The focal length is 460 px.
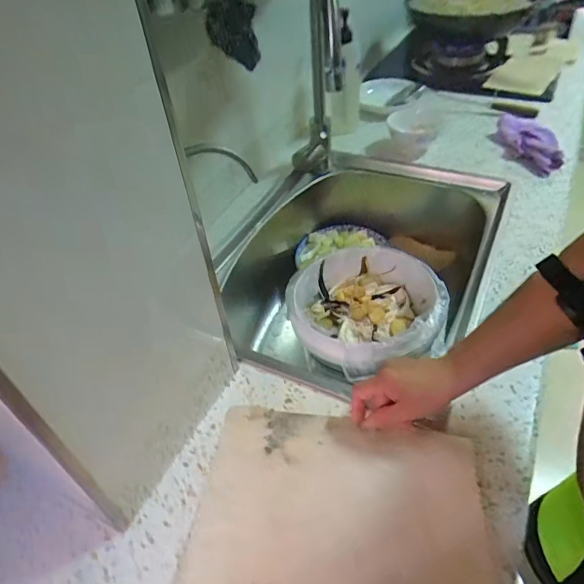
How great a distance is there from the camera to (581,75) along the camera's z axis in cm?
112.3

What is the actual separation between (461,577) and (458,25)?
1.203 m

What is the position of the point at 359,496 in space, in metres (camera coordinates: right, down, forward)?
(0.069, 0.209, 0.471)

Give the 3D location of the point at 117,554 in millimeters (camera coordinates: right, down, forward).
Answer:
(-170, 256, 452)

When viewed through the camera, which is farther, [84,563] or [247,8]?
[247,8]

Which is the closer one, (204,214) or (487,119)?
(204,214)

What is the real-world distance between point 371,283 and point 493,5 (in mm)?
892

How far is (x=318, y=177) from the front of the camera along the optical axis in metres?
0.925

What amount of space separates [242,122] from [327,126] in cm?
16.2

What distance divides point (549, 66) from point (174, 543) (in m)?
1.438

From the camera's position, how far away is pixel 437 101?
1.022m

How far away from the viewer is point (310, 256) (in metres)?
0.942

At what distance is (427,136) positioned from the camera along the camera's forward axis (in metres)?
0.929

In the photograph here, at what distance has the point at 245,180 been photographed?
863mm

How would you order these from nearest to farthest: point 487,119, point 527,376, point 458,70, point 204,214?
point 527,376, point 204,214, point 487,119, point 458,70

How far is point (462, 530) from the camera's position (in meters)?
0.433

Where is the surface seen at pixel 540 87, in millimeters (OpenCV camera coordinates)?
(683, -562, 1267)

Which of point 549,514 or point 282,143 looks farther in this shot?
point 282,143

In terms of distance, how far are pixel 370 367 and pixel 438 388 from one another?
0.448ft

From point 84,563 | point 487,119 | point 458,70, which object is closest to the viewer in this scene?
point 84,563

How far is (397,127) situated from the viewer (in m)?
0.932

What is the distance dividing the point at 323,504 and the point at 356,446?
73 mm

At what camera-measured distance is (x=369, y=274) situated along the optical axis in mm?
740
